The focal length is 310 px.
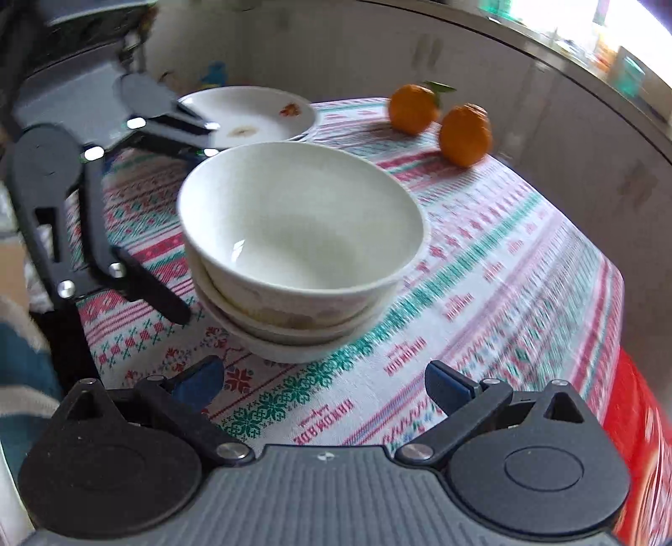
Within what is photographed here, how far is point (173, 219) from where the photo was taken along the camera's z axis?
248 mm

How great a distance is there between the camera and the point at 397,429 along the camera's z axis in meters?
0.172

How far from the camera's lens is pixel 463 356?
211 mm

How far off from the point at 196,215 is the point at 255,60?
188.6cm

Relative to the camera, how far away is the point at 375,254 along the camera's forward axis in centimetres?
16.7

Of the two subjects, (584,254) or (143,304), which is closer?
(143,304)

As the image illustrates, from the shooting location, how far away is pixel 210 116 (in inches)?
13.59

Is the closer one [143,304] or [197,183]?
[197,183]

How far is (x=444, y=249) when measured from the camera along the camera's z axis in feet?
0.923

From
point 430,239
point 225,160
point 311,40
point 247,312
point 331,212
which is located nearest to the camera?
point 247,312

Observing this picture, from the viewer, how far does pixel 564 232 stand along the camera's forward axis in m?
0.366

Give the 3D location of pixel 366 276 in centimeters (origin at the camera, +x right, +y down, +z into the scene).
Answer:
(2.2, -0.6, 16.6)

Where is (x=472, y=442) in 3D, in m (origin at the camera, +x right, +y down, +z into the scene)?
(0.031, 0.033, 0.055)

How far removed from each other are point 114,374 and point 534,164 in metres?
1.138

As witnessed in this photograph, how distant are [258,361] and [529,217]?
400 mm

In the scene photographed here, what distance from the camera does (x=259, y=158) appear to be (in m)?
0.163

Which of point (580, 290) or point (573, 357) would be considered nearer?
point (573, 357)

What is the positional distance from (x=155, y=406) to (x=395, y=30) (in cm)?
130.6

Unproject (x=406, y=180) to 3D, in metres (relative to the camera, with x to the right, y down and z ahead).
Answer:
(0.095, -0.126, 0.344)

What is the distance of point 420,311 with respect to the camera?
0.757ft

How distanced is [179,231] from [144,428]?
21.5cm

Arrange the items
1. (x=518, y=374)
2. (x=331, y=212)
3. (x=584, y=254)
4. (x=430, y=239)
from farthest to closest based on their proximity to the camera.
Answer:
(x=584, y=254), (x=430, y=239), (x=518, y=374), (x=331, y=212)

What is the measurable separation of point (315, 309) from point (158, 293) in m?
0.085
